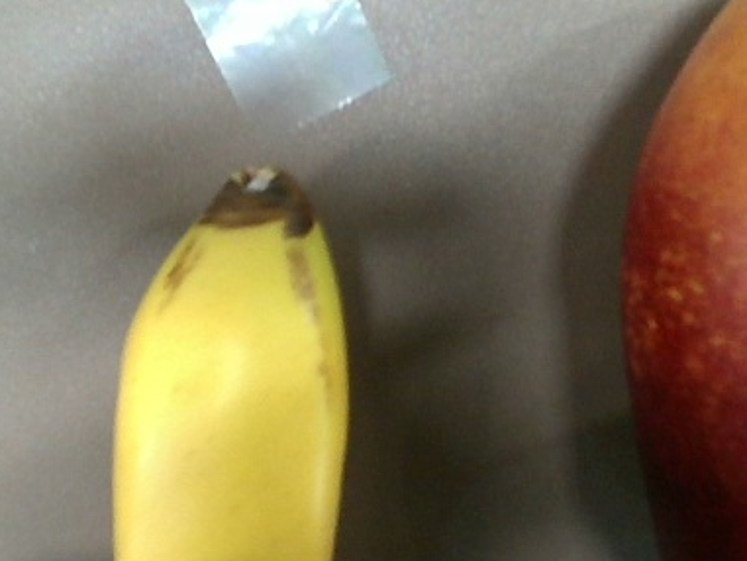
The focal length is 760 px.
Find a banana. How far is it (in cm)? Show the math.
Location: (234, 383)
Opposite edges: (114, 510), (335, 508)
Size in the image = sqrt((335 - 114)**2 + (510 - 508)**2) = 221 px
True size ~ 3.1 cm
Distance = focal length * true size / size in the image = 760 * 3.1 / 221 = 10.7 cm
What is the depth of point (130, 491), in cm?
10.4
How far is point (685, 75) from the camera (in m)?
0.101
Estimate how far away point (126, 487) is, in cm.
10.4
